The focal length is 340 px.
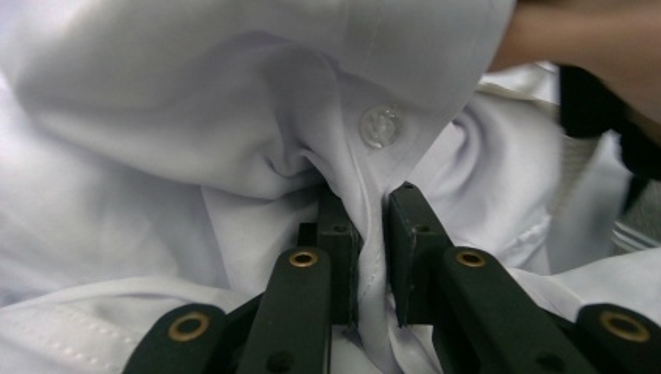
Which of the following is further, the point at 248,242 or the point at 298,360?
the point at 248,242

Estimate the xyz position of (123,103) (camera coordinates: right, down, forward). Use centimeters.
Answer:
(-5.0, -2.0, 8.1)

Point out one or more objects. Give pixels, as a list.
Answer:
- clear button (381, 123)

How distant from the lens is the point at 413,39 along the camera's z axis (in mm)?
77

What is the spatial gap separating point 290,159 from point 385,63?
0.036 m

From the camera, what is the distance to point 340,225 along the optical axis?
8.2 cm

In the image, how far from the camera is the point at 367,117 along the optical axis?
0.289 feet

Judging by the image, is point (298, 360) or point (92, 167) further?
point (92, 167)

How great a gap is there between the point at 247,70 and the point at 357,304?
0.063 meters

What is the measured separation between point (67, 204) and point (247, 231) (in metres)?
0.050

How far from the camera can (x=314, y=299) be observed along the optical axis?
6.0 cm

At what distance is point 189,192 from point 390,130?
0.224 ft

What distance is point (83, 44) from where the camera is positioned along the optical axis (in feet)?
0.236

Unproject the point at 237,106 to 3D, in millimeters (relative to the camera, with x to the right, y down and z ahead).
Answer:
(-24, -21, 87)

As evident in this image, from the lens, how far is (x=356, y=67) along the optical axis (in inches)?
3.05

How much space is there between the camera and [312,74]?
3.19 inches

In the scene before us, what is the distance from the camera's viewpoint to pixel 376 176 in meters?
0.092

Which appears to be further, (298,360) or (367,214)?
(367,214)
